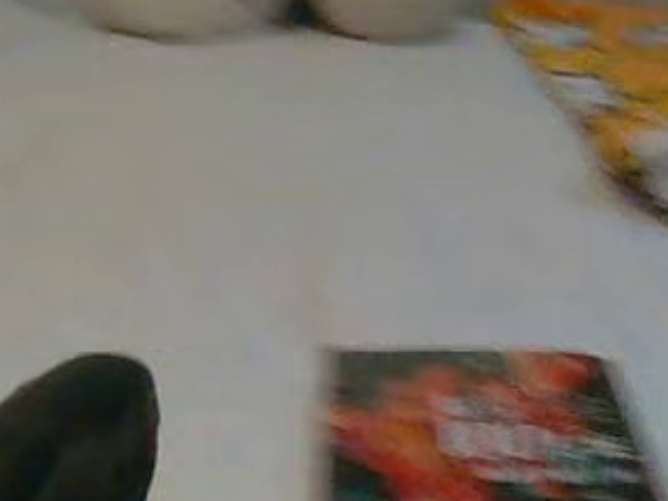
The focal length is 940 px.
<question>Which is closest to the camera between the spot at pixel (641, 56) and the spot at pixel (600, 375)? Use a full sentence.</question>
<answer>Of the spot at pixel (641, 56) and the spot at pixel (600, 375), nearest the camera position is the spot at pixel (600, 375).</answer>
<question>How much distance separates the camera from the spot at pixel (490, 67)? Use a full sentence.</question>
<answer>The distance between the lens and the spot at pixel (490, 67) is 102.1 cm.</answer>
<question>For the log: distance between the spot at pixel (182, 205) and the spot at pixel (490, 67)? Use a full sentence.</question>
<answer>The distance of the spot at pixel (182, 205) from the spot at pixel (490, 67) is about 47.9 cm.</answer>
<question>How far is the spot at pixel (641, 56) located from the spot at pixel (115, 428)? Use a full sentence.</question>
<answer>The distance from the spot at pixel (641, 56) to the spot at pixel (115, 428) is 106.4 cm.</answer>
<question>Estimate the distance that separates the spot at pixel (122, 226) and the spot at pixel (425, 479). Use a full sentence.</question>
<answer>The distance separating the spot at pixel (122, 226) and the spot at pixel (425, 479) is roughly 32.9 cm.</answer>
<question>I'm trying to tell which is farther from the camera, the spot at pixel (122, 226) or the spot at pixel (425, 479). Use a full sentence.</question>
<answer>Of the spot at pixel (122, 226) and the spot at pixel (425, 479), the camera is farther from the spot at pixel (122, 226).</answer>
